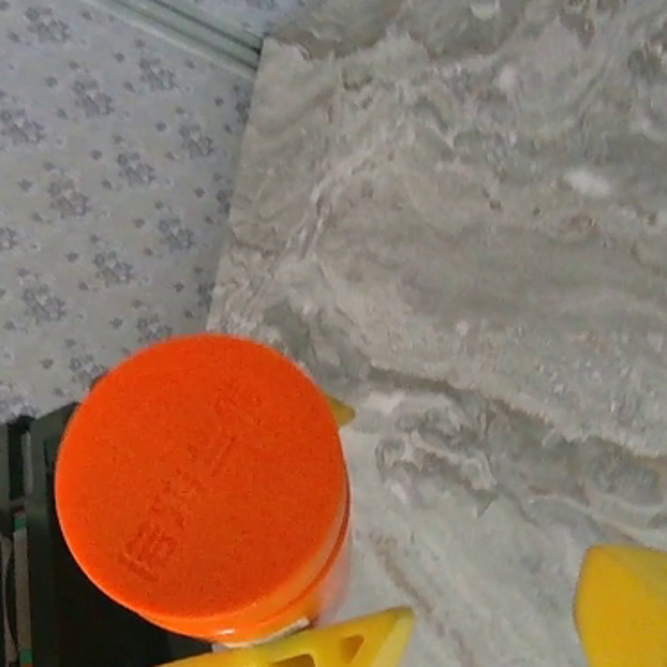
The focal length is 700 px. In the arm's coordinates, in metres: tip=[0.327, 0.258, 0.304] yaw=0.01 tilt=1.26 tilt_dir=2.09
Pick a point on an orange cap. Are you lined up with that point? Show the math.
Orange cap: pixel (203, 481)
Where the gripper would land if it went straight down: (289, 587)
Gap right in the picture ≈ -0.006 m
Gap up in the picture ≈ 0.015 m
Picture right, in the arm's axes = (cos(yaw), sin(yaw)) = (cos(0.01), sin(0.01)) = (1.000, 0.010)
Picture up, in the arm's axes = (-sin(yaw), cos(yaw)) = (-0.010, 1.000)
Move = gap right * picture right + gap up * picture up = -0.006 * (1.000, 0.010) + 0.015 * (-0.010, 1.000) = (-0.006, 0.015) m
New position = tip + move = (0.327, 0.258) + (-0.006, 0.015) = (0.321, 0.273) m
Distance to move = sqrt((-0.006)^2 + 0.015^2) = 0.016 m
Lined up (within 0.02 m)? 0.016 < 0.02, so yes
